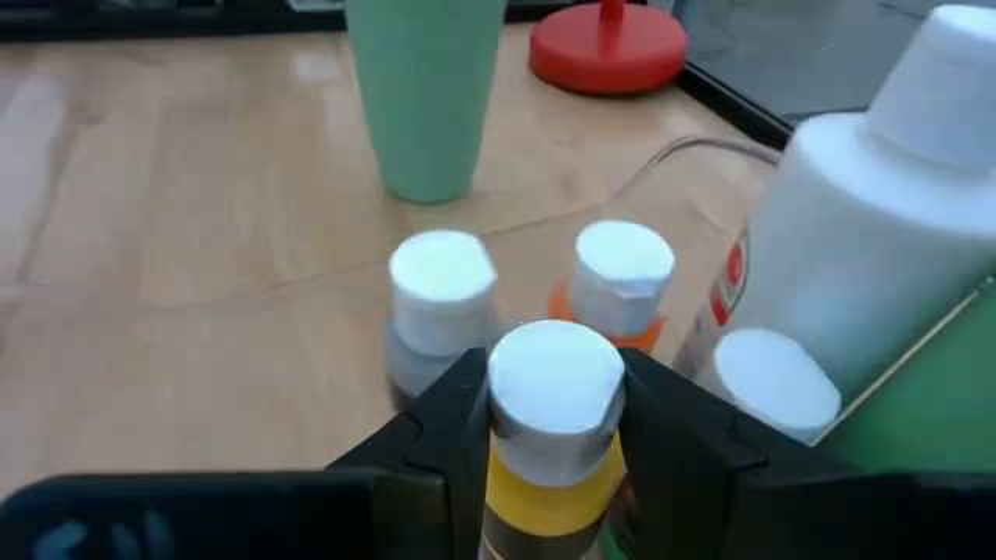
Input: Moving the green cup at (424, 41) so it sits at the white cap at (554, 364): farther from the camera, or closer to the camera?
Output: closer
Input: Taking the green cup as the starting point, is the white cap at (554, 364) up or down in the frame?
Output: down
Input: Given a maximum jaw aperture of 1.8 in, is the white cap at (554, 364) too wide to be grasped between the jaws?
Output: nope
